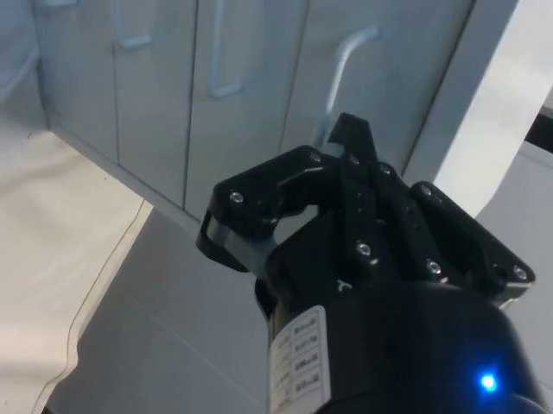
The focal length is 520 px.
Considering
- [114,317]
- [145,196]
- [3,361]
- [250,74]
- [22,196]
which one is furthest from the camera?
[114,317]

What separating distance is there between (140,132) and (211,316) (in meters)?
0.96

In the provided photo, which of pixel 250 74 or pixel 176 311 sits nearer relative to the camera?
pixel 250 74

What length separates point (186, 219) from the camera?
418mm

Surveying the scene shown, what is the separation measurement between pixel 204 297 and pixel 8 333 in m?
0.74

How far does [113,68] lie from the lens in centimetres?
39.1

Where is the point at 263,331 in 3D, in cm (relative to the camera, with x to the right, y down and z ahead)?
(-3.4, 27.3, 124.2)

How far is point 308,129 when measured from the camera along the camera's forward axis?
0.977ft

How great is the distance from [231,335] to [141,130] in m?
0.95

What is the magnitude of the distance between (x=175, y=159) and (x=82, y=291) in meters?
0.34

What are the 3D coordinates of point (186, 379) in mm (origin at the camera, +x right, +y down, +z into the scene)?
(-234, 417, 1345)

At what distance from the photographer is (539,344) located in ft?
3.48

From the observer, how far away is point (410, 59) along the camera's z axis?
24.0 cm

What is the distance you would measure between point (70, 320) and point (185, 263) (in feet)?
2.21

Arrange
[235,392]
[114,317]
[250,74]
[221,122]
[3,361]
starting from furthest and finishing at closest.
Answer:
[114,317] → [235,392] → [3,361] → [221,122] → [250,74]

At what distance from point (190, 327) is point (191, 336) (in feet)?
0.08

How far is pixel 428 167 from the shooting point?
0.26 m

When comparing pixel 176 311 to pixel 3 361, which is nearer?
pixel 3 361

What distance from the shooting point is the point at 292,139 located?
309mm

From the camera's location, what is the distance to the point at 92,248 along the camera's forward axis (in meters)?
0.63

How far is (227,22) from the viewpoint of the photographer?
0.30 meters

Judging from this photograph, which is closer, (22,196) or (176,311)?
(22,196)

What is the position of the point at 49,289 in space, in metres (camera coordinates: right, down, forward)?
(-0.262, 0.084, 0.607)
